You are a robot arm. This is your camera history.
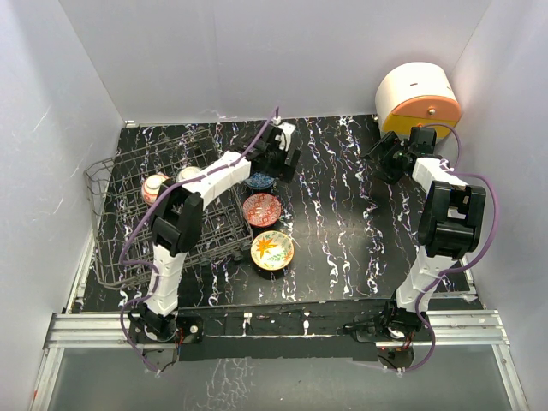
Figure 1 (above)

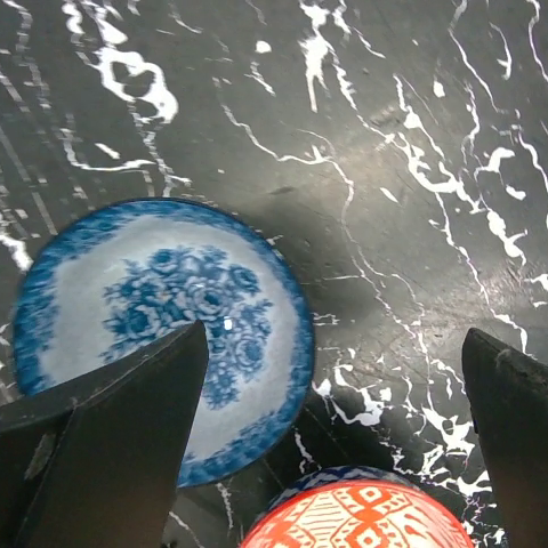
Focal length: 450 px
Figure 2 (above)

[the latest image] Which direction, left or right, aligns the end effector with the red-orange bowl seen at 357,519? right
